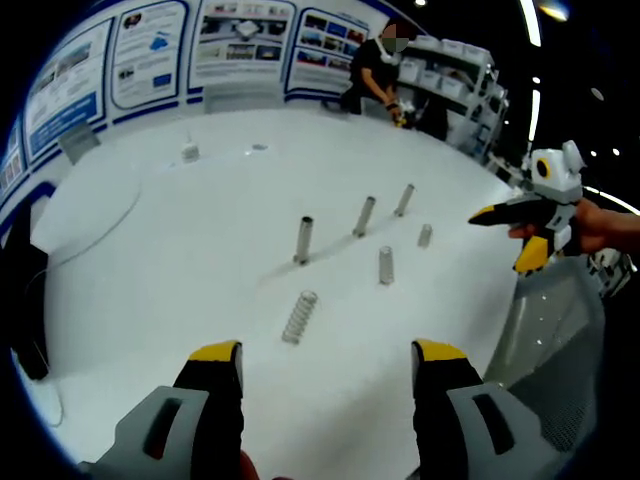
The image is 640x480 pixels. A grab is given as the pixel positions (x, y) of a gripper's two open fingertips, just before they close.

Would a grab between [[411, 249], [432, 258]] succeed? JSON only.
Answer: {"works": false, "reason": "misses"}

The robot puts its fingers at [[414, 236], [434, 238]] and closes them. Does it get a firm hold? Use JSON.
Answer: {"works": false, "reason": "slips"}

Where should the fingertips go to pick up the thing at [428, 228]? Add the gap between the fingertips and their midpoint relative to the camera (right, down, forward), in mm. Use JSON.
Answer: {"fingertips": [[408, 227], [439, 244]], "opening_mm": 60, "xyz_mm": [163, -14, 316]}

